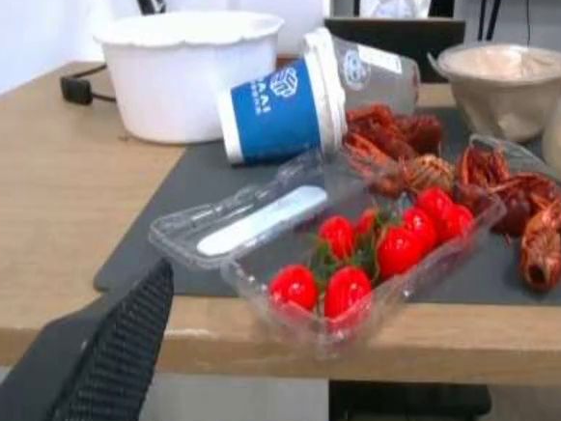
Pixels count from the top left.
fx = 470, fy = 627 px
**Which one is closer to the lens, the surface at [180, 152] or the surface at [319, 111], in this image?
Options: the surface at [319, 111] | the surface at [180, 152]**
the surface at [319, 111]

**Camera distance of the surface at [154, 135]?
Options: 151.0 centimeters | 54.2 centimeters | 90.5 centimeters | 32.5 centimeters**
54.2 centimeters

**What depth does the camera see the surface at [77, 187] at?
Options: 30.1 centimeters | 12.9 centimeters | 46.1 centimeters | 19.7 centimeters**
46.1 centimeters

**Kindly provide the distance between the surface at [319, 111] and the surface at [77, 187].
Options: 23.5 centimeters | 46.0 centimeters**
23.5 centimeters

